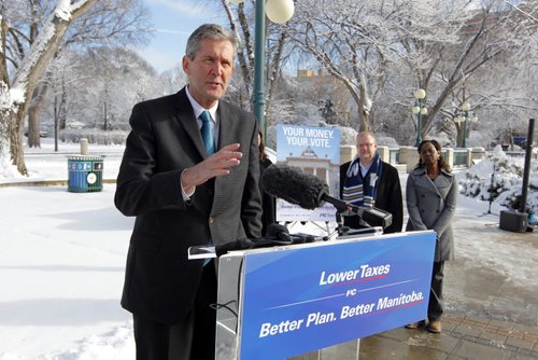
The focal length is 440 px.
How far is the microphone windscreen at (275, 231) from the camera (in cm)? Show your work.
Opposite edges: (265, 230), (289, 234)
Physical span ≈ 8.5 cm
Span in the image = √((289 - 265)² + (234 - 230)²) = 24 px
Depth = focal length · physical span / span in the image = 440 · 8.5 / 24 = 155.8 cm
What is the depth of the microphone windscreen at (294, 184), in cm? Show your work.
Opposite edges: (261, 172), (323, 197)
Physical span ≈ 24.7 cm
Span in the image = √((323 - 261)² + (197 - 172)²) = 67 px
Depth = focal length · physical span / span in the image = 440 · 24.7 / 67 = 162.2 cm
